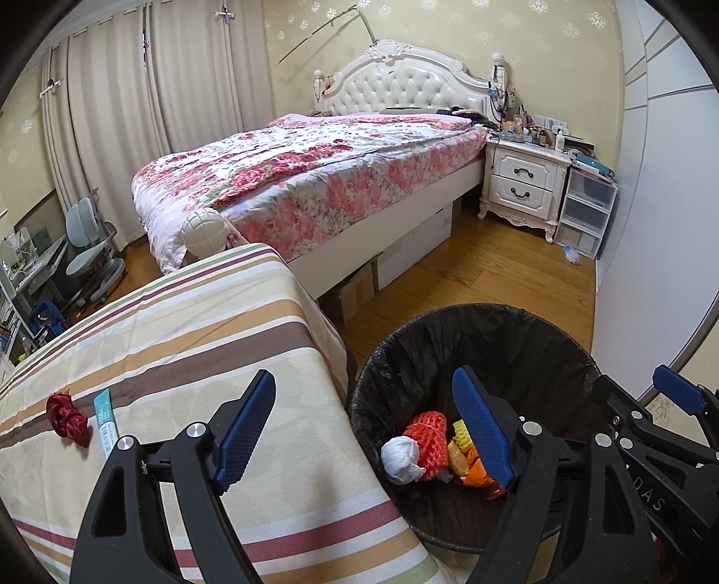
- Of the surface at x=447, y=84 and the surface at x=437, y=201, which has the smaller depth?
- The surface at x=437, y=201.
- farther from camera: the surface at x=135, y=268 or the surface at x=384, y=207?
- The surface at x=135, y=268.
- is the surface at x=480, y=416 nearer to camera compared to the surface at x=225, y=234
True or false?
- True.
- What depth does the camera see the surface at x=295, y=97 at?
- 2496 millimeters.
